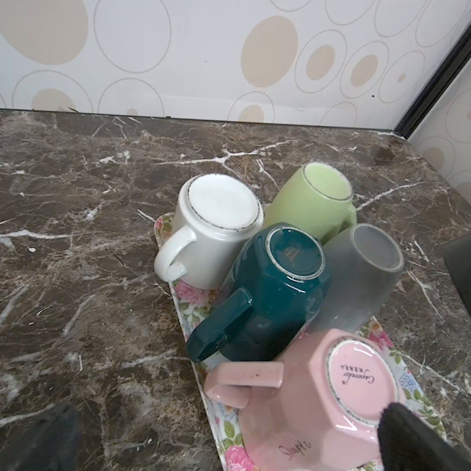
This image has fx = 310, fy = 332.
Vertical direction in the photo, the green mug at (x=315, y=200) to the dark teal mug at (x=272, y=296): down.
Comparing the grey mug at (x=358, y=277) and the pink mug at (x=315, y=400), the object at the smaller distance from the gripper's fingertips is the pink mug.
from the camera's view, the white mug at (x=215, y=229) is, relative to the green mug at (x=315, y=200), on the left.
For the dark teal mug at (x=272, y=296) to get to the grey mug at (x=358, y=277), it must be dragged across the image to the right.
